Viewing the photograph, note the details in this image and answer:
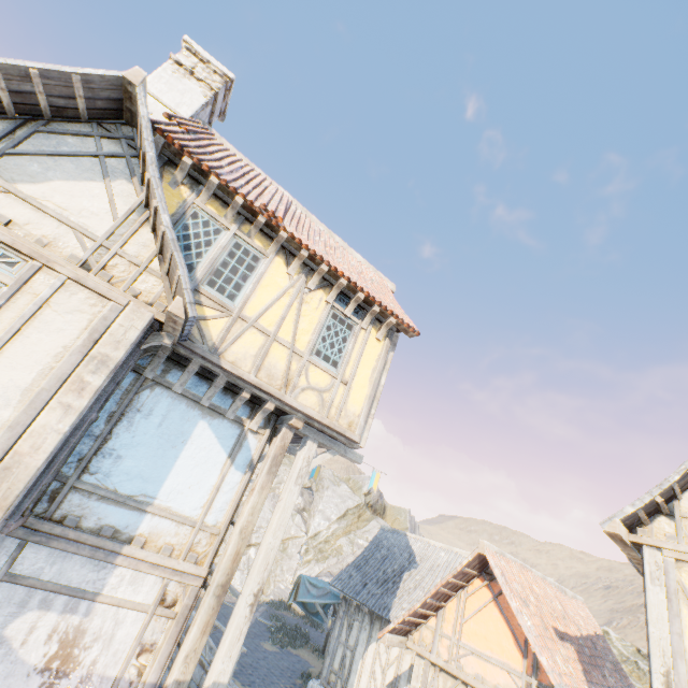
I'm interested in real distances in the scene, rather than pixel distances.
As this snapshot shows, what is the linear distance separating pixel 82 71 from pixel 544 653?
13.4m

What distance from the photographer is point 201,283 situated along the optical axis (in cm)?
609

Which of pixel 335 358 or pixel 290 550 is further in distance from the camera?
pixel 290 550

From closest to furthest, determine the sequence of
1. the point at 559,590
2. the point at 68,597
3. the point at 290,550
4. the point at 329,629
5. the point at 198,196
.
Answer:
the point at 68,597 < the point at 198,196 < the point at 559,590 < the point at 329,629 < the point at 290,550

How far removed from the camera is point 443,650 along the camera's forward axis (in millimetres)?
9094

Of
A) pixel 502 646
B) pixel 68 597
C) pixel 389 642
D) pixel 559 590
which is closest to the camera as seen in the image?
pixel 68 597

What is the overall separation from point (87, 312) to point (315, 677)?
700 inches

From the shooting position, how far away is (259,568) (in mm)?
5949

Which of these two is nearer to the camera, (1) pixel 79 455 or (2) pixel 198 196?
(1) pixel 79 455

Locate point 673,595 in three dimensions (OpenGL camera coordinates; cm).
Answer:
(568, -432, -593)

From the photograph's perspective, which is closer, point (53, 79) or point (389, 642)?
point (53, 79)

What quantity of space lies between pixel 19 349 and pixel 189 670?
5115 millimetres

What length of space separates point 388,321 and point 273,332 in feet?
9.22

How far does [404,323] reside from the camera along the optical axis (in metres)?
8.17

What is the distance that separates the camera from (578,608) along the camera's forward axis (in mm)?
12453

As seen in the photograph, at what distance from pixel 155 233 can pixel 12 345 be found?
8.03ft

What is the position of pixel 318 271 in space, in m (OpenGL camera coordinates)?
(-0.54, 1.54, -7.31)

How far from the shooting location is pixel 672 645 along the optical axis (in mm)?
5637

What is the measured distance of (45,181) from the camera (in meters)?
4.97

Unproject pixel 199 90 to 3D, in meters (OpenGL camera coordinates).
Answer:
(-3.77, 6.60, -8.97)

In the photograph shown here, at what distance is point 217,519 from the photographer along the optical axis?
5922 millimetres

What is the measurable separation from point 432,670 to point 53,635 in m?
9.14

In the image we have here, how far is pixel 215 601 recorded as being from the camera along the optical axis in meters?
5.47
